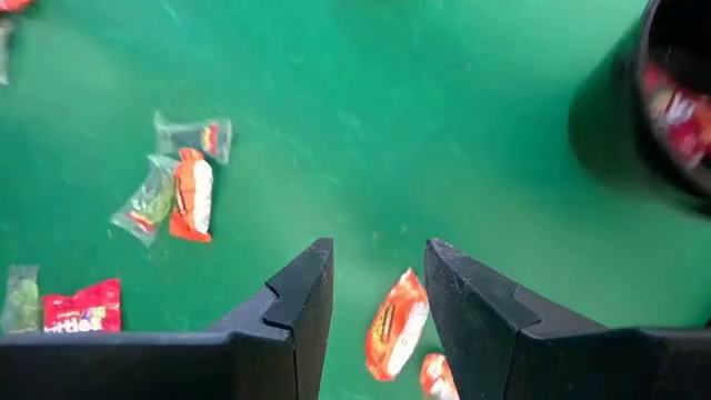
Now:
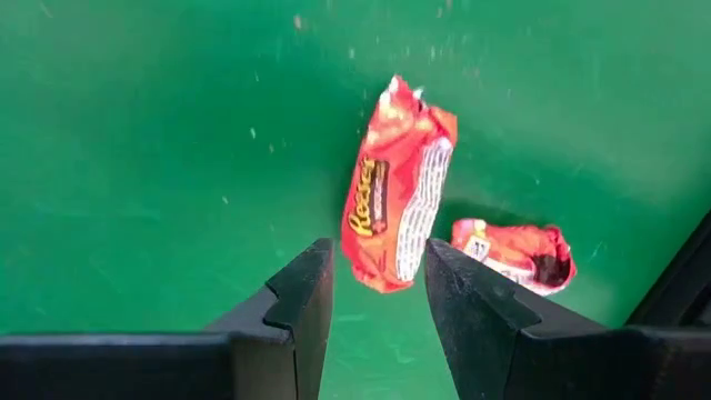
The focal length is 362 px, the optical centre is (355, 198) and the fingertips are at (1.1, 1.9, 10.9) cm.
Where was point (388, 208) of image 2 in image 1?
[391, 330]
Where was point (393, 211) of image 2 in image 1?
[394, 332]
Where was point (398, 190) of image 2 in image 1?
[397, 322]
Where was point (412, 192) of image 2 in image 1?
[404, 325]
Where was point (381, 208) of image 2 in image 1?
[388, 329]
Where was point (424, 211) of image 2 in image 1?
[410, 338]
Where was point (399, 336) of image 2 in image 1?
out of view
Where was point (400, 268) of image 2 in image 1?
[390, 366]
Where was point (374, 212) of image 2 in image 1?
[384, 329]
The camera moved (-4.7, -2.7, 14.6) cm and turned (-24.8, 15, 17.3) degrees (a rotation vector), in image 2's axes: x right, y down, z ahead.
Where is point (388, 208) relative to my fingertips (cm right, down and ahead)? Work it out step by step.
Match in image 1: (391, 330)
Lens distortion: small
With the camera's turn undone = (391, 330) rotated by (24.8, -15, -17.3) degrees = (309, 168)
Disparity in x = 309 - 388 = -79 px
Pixels from centre = 309 - 355 = -46 px
Depth = (focal length · move right - pixels from centre · move ahead) / disparity = (362 · (-4.7) - (-46) · 14.6) / (-79) = (-1701.4 - (-671.6)) / (-79) = -1029.8 / (-79) = 13.0 cm
Right of the camera = (x - centre x) · depth / focal length = (388 - 355) · 13.0 / 362 = 1.2 cm
Down from the camera = (y - centre y) · depth / focal length = (208 - 198) · 13.0 / 362 = 0.4 cm
Offset = (right, down, depth) - fingertips = (1.2, 0.4, 13.0) - (1.1, 1.9, 10.9) = (0.1, -1.5, 2.1) cm
Between the fingers? no
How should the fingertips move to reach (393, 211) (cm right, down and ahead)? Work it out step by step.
Match in image 1: (394, 332)
Lens distortion: small
With the camera's turn undone = (394, 332) rotated by (24.8, -15, -17.3) degrees = (312, 169)
Disparity in x = 312 - 393 = -81 px
Pixels from centre = 312 - 355 = -43 px
Depth = (focal length · move right - pixels from centre · move ahead) / disparity = (362 · (-4.7) - (-43) · 14.6) / (-81) = (-1701.4 - (-627.8)) / (-81) = -1073.6 / (-81) = 13.3 cm
Right of the camera = (x - centre x) · depth / focal length = (393 - 355) · 13.3 / 362 = 1.4 cm
Down from the camera = (y - centre y) · depth / focal length = (211 - 198) · 13.3 / 362 = 0.5 cm
Offset = (right, down, depth) - fingertips = (1.4, 0.5, 13.3) - (1.1, 1.9, 10.9) = (0.3, -1.4, 2.4) cm
Between the fingers? no
